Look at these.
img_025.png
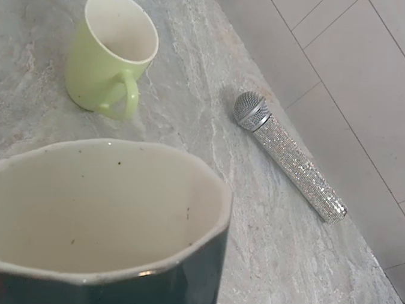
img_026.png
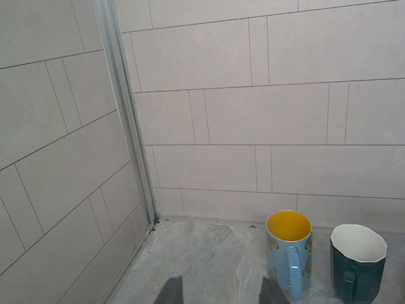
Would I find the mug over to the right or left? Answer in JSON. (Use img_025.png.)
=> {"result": "left"}
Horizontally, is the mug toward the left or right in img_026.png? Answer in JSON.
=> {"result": "right"}
